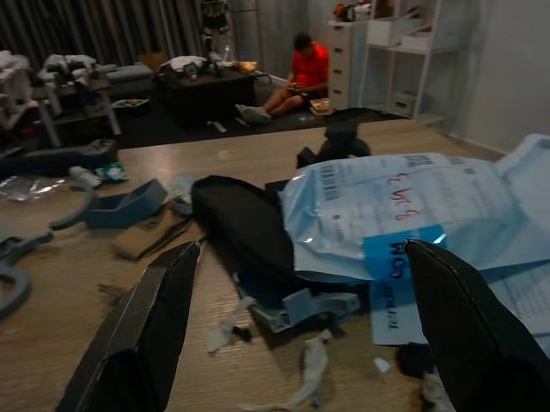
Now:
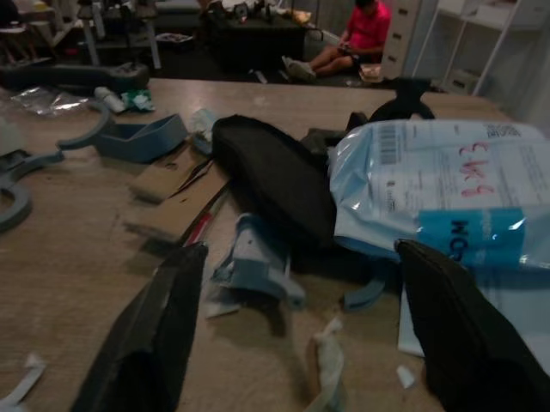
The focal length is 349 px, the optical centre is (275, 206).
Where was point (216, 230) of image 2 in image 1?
[204, 276]
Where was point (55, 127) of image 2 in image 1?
[39, 210]
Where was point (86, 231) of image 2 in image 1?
[88, 299]
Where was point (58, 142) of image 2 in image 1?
[50, 223]
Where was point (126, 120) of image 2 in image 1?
[105, 192]
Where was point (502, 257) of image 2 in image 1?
hidden
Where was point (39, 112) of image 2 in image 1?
[20, 199]
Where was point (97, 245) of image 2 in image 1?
[101, 310]
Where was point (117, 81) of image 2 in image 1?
[90, 159]
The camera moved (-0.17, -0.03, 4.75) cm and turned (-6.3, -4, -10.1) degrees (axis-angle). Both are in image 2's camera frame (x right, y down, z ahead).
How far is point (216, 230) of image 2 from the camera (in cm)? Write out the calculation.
In image 1: (204, 276)
Lens distortion: small
Corrected for the turn = (204, 276) rotated by (6.3, 4, 10.1) degrees = (222, 225)
Disparity in x = 222 - 216 = 6 px, too small to triangulate
Depth ≈ 27.8 cm
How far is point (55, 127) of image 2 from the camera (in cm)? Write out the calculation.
In image 1: (39, 210)
Lens distortion: small
Corrected for the turn = (39, 210) rotated by (6.3, 4, 10.1) degrees = (77, 134)
Disparity in x = 77 - 55 = 22 px
Pixels from centre = 77 - 275 = -198 px
Depth = (focal length * move right - pixels from centre * move ahead) / disparity = (349 * (-0.17) - (-198) * 4.75) / 22 = (-59.33 - (-940.5)) / 22 = 881.17 / 22 = 40.1 cm
